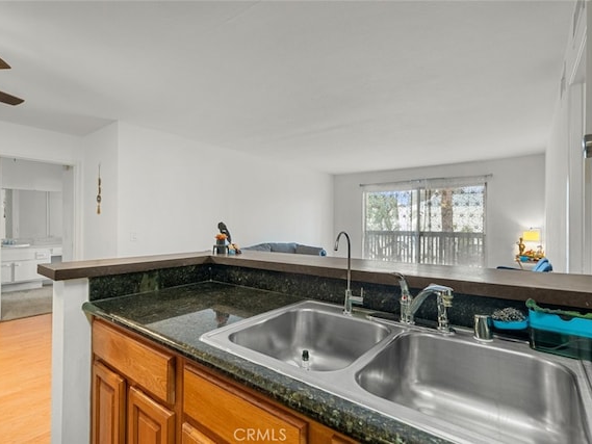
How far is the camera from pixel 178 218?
167 inches

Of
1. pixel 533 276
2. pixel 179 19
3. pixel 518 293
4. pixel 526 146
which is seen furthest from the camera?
pixel 526 146

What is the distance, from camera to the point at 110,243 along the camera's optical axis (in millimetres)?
3656

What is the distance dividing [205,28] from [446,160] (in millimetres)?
5052

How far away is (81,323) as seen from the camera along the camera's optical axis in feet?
4.47

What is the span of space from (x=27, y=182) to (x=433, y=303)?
7.22 meters

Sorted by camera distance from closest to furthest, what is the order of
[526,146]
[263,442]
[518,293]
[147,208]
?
[263,442] < [518,293] < [147,208] < [526,146]

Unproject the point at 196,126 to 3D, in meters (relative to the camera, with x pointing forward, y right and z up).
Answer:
(3.86, -1.26, 1.20)

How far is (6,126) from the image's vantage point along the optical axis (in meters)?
3.66

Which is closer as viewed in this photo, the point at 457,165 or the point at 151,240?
the point at 151,240

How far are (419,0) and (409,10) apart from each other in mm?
84

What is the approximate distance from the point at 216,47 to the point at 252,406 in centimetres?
221

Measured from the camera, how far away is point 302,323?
1335mm

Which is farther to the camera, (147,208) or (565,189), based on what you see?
(147,208)

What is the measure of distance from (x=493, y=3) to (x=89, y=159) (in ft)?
14.9

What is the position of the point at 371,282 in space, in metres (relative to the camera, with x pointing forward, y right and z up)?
(1.31, 0.32, -0.25)

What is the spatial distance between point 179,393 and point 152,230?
3.33 m

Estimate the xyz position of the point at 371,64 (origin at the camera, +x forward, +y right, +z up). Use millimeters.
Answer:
(2407, 578, 1205)

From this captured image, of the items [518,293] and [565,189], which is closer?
[518,293]

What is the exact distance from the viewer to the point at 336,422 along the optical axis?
24.7 inches

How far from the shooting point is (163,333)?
1040 millimetres

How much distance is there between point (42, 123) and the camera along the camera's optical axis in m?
3.70

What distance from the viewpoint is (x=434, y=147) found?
479 centimetres
